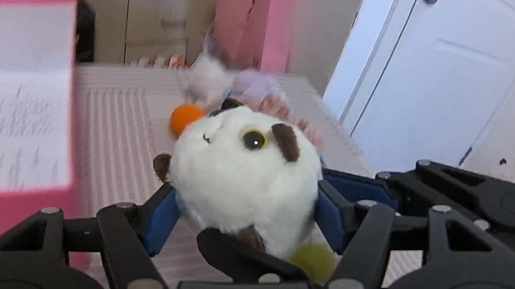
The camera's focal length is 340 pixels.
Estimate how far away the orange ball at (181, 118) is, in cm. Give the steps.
Real span ≈ 3.9 cm
Edges: (169, 127), (198, 106)
Apparent span = sqrt((198 - 169)^2 + (127 - 106)^2) = 36 px
Distance = focal length * real span / apparent span = 340 * 3.9 / 36 = 36.8 cm
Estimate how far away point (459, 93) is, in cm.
97.8
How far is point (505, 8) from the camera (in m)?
0.800
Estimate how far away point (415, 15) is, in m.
0.712
